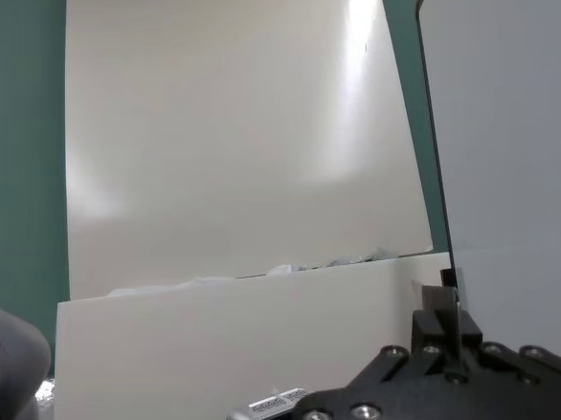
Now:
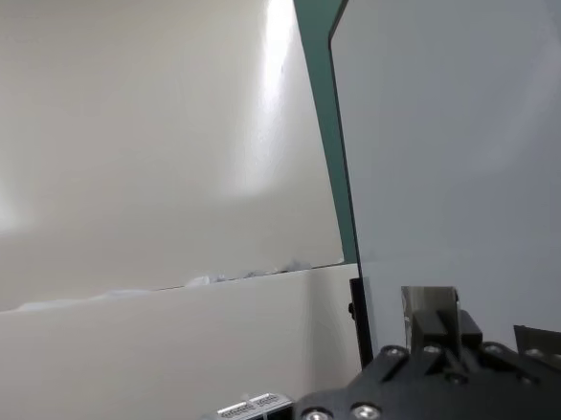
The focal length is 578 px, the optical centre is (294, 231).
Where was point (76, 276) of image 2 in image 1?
[163, 263]
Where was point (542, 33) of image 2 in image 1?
out of view
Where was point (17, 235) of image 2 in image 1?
[109, 223]
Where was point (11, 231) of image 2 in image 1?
[103, 219]
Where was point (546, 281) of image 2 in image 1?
out of view
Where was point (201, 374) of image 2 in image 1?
[285, 364]
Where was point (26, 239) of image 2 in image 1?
[117, 227]
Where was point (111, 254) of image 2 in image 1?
[196, 242]
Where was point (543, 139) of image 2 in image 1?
out of view
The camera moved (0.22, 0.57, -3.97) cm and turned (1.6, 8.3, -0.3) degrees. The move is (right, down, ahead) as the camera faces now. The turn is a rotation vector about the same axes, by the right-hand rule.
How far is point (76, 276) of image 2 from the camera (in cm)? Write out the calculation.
Match in image 1: (163, 263)
Lens distortion: small
Without the rotation = (163, 263) rotated by (-1.6, -8.3, 0.3) degrees = (71, 280)
Shift in x = 71 - 76 = -5 px, too small to triangulate
Estimated depth ≈ 132.2 cm
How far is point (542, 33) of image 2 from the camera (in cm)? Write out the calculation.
Match in image 1: out of view, so can't triangulate
Estimated depth ≈ 38.8 cm
